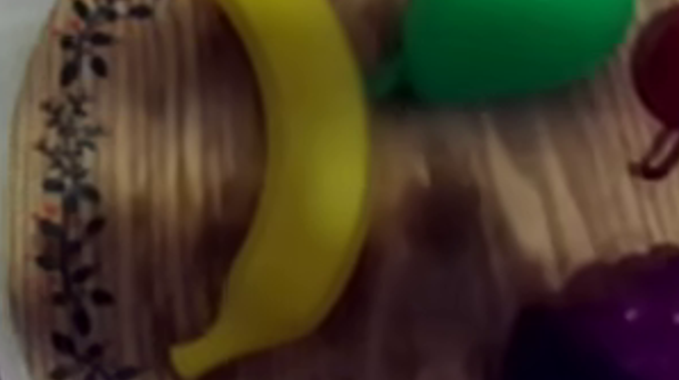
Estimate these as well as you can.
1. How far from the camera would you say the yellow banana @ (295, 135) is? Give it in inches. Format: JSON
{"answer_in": 10.0}
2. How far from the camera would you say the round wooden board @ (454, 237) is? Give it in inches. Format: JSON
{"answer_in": 11.2}
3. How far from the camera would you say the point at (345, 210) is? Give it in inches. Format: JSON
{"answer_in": 9.9}
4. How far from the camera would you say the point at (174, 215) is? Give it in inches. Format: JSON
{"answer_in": 10.8}
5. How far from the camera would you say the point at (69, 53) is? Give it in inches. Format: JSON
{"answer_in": 10.6}
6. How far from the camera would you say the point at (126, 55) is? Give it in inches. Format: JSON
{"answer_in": 10.8}
